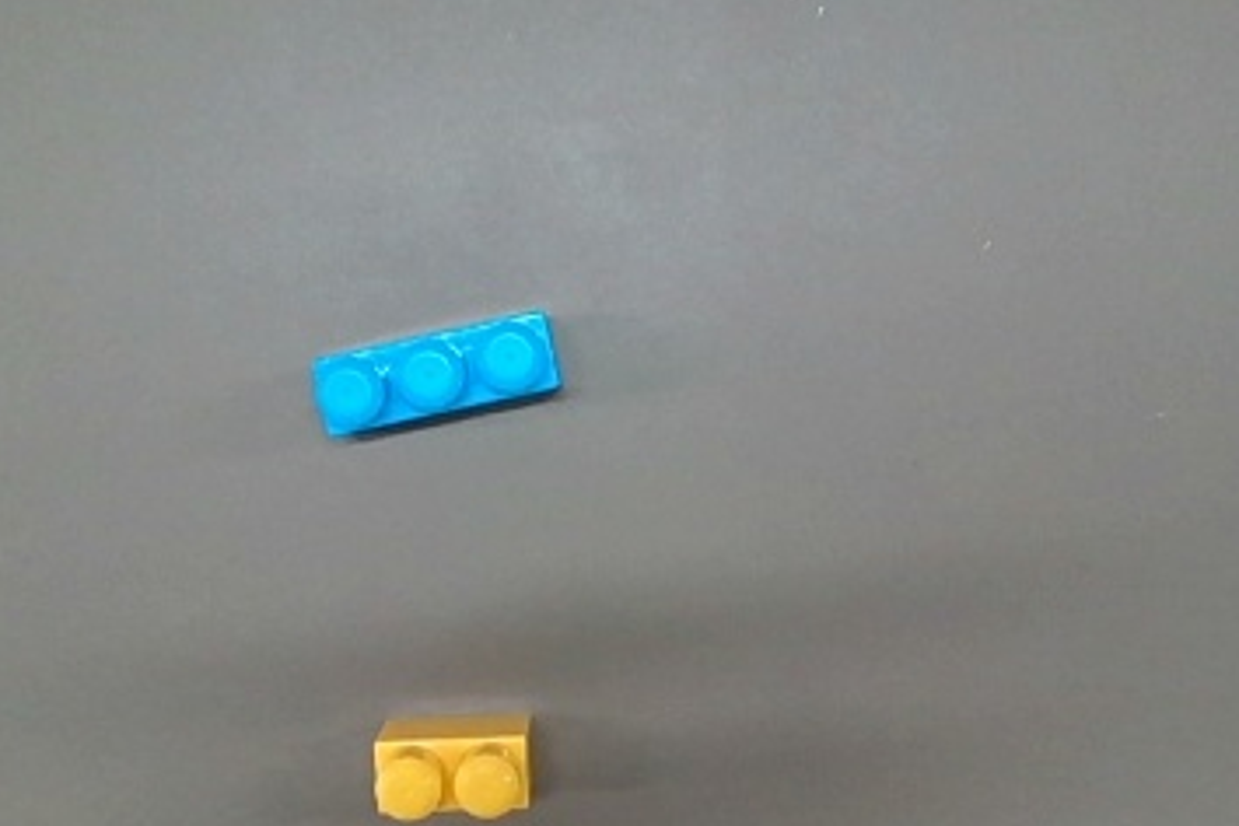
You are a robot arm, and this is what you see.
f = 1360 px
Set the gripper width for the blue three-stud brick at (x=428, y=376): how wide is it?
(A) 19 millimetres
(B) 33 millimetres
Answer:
B
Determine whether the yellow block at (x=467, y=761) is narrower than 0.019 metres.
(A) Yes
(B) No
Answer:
B
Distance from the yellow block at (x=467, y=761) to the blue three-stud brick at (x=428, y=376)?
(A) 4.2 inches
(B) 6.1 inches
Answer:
B
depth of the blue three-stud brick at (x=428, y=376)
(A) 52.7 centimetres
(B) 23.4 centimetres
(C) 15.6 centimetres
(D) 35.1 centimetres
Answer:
A
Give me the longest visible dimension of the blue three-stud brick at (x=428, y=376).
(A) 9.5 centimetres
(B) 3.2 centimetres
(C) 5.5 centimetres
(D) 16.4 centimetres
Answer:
A
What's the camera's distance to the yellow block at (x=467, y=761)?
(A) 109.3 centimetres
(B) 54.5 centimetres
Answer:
B
